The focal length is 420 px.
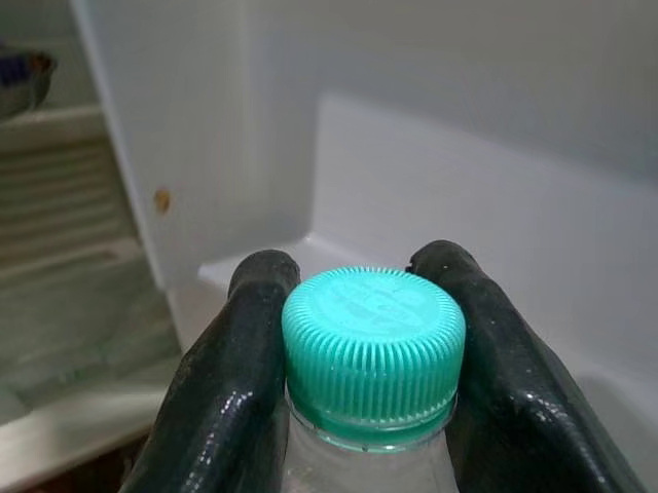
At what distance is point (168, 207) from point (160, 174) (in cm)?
2.2

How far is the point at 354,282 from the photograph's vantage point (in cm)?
7.7

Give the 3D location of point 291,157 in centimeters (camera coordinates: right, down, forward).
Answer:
(-2.7, -5.7, 26.8)

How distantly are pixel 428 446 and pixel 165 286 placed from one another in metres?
0.237

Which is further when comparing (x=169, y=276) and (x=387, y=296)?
(x=169, y=276)

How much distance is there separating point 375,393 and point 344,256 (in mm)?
214

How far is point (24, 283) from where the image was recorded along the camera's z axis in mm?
451

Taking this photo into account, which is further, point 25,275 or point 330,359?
point 25,275

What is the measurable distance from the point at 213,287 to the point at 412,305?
0.697ft

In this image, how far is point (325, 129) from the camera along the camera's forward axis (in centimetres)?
24.6

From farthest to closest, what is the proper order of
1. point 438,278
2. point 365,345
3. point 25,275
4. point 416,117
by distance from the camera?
point 25,275, point 416,117, point 438,278, point 365,345

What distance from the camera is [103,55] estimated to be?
0.184 meters

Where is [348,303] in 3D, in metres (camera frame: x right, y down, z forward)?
(0.003, 0.010, 0.070)

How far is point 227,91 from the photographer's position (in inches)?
9.43

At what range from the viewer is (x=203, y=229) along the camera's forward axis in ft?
0.862

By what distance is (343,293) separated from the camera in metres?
0.073

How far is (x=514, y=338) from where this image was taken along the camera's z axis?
0.064 metres
